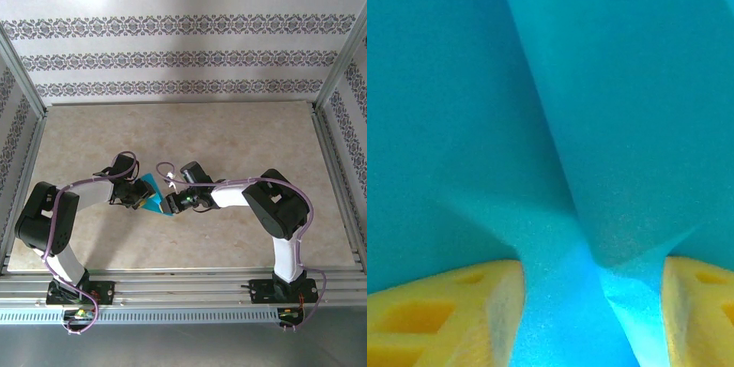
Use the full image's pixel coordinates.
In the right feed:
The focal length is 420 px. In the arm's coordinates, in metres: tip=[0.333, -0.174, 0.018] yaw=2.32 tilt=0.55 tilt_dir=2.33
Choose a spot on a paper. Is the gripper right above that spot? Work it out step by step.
Paper: pixel (409, 76)
Going straight down, the gripper lands at: (578, 265)
Offset right in the picture ≈ -0.028 m
Offset up in the picture ≈ 0.049 m
Picture right, in the arm's axes = (cos(yaw), sin(yaw)) = (cos(2.32), sin(2.32)) = (-0.681, 0.732)
Picture up, in the arm's axes = (-sin(yaw), cos(yaw)) = (-0.732, -0.681)
Move = offset right · picture right + offset up · picture up = -0.028 · (-0.681, 0.732) + 0.049 · (-0.732, -0.681) = (-0.017, -0.054) m
Goal = tip + move = (0.333, -0.174) + (-0.017, -0.054) = (0.316, -0.228) m
Length of the move = √((-0.017)² + (-0.054)²) = 0.057 m
Lined up (within 0.02 m)? 0.057 ≥ 0.02, so no
